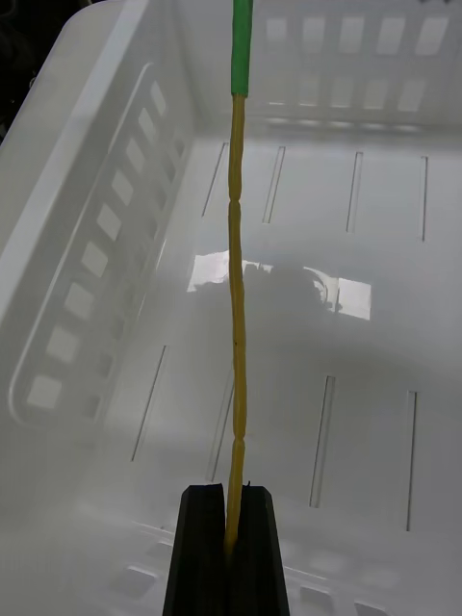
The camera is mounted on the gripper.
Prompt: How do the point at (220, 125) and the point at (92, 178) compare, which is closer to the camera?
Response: the point at (92, 178)

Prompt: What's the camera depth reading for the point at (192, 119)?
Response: about 31.6 centimetres

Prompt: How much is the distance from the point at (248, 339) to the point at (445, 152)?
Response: about 20.8 centimetres

